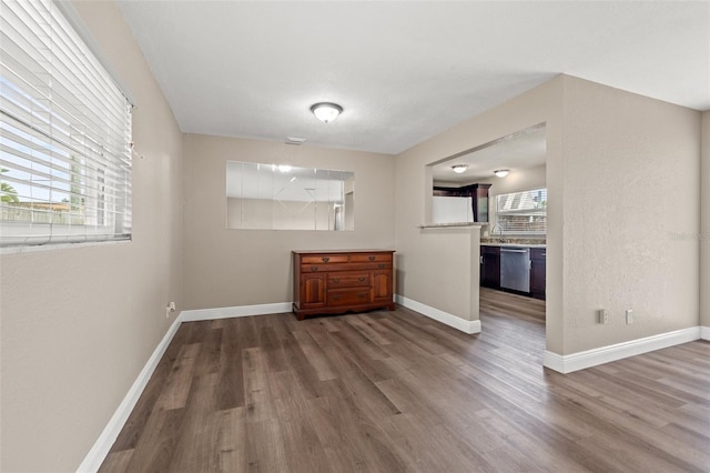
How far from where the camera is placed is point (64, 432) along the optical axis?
116 cm

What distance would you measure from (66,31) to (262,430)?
2.05 metres

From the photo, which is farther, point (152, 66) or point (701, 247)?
point (701, 247)

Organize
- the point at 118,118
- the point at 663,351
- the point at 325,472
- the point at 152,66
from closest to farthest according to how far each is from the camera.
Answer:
the point at 325,472 < the point at 118,118 < the point at 152,66 < the point at 663,351

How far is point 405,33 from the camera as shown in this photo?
200cm

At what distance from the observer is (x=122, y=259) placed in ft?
5.80

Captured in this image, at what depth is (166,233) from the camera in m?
2.97

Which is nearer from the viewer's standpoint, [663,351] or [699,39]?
[699,39]

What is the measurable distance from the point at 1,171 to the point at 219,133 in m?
3.30

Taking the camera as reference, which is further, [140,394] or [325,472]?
[140,394]

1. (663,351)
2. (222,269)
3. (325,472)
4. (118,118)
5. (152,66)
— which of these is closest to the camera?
(325,472)

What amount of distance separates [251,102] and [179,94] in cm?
63

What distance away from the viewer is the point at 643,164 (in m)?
2.85

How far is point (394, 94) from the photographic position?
9.46ft

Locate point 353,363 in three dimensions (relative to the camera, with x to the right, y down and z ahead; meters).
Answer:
(-0.01, 1.07, 2.62)

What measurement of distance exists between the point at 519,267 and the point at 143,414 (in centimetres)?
555

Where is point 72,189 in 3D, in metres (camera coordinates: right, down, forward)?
(-1.23, -0.20, 1.35)

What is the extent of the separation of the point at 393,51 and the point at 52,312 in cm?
234

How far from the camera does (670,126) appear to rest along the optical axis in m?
3.03

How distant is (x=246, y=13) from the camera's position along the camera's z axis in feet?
5.99

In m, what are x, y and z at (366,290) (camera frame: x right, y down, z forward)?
(0.16, 0.74, 4.30)

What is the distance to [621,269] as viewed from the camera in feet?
8.98

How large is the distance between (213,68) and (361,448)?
9.06ft
